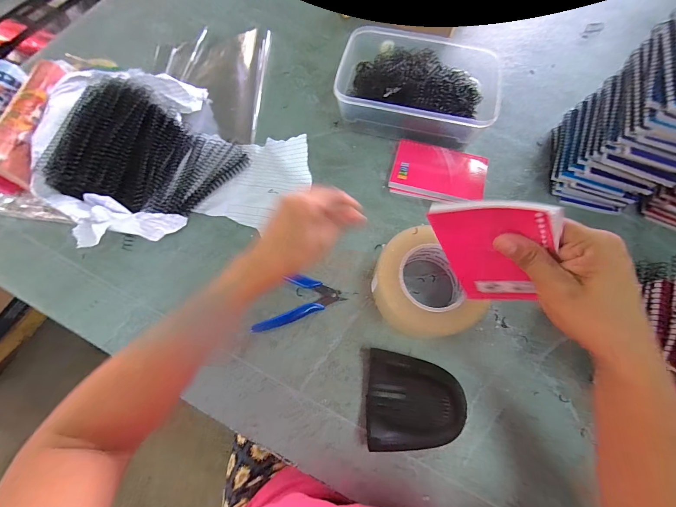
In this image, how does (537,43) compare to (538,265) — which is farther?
(537,43)

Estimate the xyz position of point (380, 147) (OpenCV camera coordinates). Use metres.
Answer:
(0.067, -0.168, 0.485)

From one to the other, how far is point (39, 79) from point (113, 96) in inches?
3.08

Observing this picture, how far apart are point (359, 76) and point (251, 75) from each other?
0.196 m

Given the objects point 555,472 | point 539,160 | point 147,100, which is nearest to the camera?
point 555,472

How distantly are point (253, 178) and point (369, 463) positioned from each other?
0.392 metres

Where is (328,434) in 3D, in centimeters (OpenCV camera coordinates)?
(-1.0, 19.9, 33.8)

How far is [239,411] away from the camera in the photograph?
34.4 centimetres

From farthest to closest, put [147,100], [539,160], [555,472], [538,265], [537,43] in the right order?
[537,43], [539,160], [147,100], [555,472], [538,265]

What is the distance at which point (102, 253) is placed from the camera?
40.7 centimetres

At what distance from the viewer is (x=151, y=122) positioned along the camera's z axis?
1.418 ft

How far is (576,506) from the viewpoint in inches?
12.37

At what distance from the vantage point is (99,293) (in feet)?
1.288

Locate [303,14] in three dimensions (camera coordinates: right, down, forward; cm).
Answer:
(-7.0, -48.0, 61.7)

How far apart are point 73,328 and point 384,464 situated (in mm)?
402

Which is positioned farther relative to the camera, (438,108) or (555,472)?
(438,108)

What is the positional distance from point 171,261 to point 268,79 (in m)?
0.358

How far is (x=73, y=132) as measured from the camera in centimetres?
36.4

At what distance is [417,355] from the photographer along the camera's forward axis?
36.6 cm

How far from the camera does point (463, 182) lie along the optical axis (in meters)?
0.439

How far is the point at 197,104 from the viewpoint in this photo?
1.523ft

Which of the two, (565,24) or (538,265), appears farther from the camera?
(565,24)

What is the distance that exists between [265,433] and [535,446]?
0.296 meters
